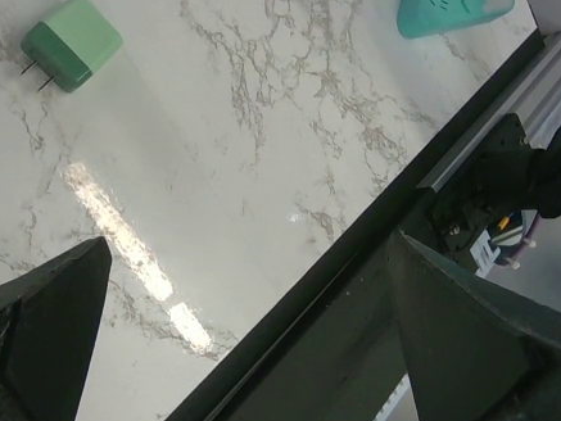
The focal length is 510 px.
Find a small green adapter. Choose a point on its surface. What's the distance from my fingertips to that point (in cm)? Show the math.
Where the fingertips would meet: at (245, 248), depth ~ 14.9 cm
Small green adapter: at (73, 41), depth ~ 29.4 cm
Forward = object depth - fingertip depth = 29.4 - 14.9 = 14.5 cm
Right of the fingertips ~ -10.2 cm
Down from the fingertips ~ -10.3 cm
Straight-line distance = sqrt(forward**2 + right**2 + down**2) = sqrt(14.5**2 + (-10.2)**2 + (-10.3)**2) = 20.5 cm
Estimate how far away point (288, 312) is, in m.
0.406
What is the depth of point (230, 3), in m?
0.387
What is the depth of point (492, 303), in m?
0.089
